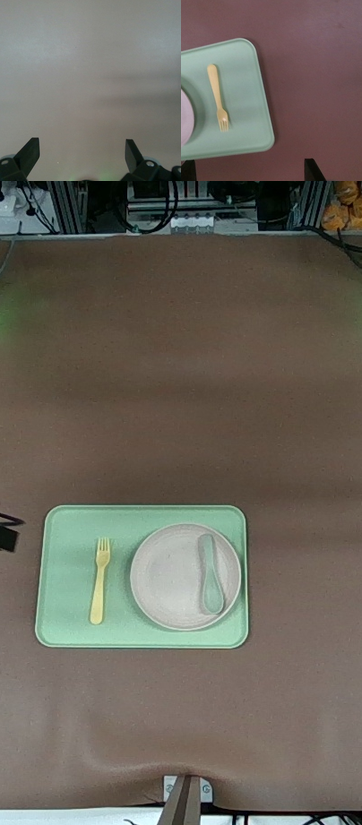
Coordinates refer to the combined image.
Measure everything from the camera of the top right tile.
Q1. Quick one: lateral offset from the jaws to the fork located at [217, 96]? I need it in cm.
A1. Left by 9 cm

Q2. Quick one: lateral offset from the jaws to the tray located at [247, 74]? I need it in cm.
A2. Left by 2 cm

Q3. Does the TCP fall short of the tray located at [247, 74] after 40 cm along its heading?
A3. No

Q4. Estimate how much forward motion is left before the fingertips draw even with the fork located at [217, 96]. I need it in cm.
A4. 27 cm

